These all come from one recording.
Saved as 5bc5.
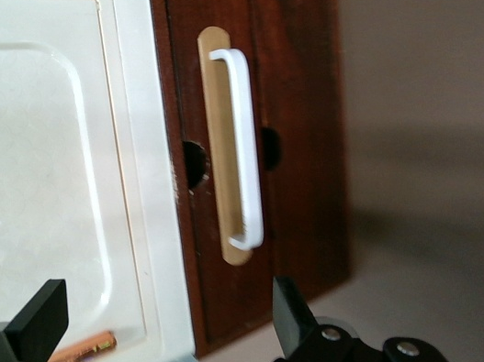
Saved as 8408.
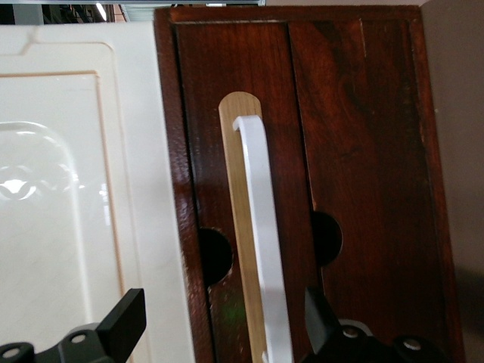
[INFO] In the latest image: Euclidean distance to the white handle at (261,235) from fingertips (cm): 3
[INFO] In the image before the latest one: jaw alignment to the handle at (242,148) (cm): right 5 and up 4
